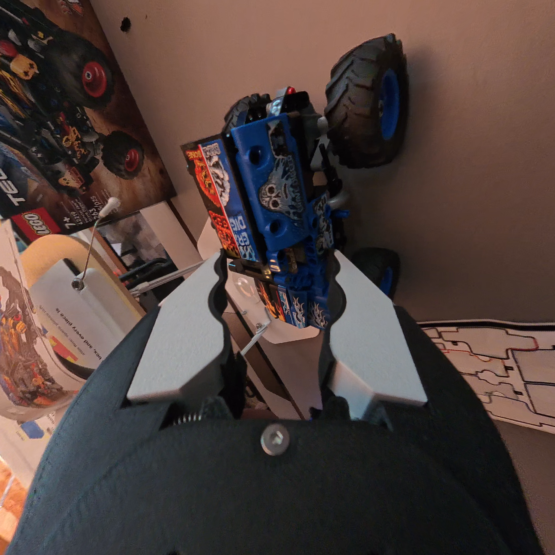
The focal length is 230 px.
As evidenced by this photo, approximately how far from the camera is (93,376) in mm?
65

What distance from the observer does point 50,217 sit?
27.0 centimetres

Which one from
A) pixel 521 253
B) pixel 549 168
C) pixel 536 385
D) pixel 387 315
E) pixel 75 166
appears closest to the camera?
pixel 387 315

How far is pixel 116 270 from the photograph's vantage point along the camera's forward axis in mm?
1474

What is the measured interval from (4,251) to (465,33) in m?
0.309

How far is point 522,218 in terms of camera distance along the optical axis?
131 mm

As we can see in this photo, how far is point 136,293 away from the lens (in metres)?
0.264

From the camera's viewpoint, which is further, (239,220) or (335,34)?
(335,34)

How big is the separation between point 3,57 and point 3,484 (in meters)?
5.808

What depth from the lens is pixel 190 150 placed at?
0.365ft

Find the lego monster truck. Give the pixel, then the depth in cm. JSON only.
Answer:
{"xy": [270, 195], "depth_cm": 10.8}

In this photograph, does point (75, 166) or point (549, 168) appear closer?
point (549, 168)

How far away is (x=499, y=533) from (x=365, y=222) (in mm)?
179

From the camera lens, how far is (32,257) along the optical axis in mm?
247

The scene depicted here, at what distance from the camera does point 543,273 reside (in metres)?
0.137

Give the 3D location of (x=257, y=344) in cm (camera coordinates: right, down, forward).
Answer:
(-4.2, 14.4, 49.8)

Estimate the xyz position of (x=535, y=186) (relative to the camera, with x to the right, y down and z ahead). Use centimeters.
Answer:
(13.4, -4.8, 12.1)

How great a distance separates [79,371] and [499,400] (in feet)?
1.122
